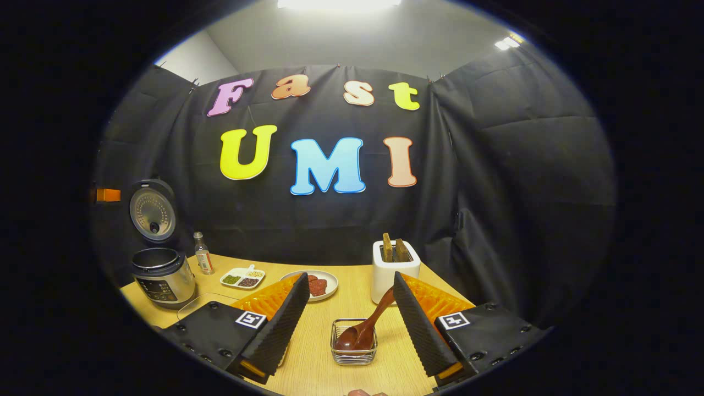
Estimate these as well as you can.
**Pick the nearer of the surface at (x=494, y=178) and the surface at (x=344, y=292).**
The surface at (x=344, y=292).

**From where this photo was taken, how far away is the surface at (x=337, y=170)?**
~77.9 cm.

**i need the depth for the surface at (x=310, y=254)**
~75.5 cm.

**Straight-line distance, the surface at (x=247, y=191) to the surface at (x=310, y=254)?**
~43.8 cm.

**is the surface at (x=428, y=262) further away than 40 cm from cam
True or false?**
True.

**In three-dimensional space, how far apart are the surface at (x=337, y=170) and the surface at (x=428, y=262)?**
~69.1 cm.

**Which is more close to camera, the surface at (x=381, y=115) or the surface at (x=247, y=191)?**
The surface at (x=247, y=191).

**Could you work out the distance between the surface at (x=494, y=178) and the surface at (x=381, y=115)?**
~67.1 cm.

